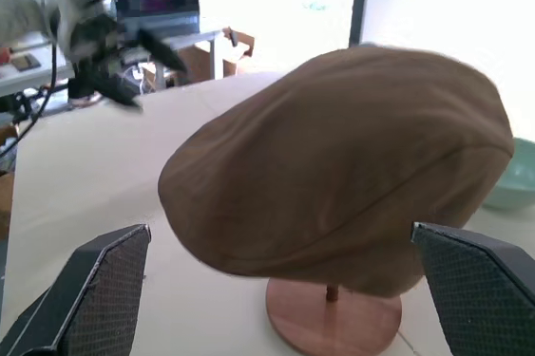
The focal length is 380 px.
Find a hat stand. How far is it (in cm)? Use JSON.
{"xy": [335, 324], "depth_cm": 35.9}
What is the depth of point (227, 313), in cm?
38.5
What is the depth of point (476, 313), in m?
0.078
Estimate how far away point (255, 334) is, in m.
0.365
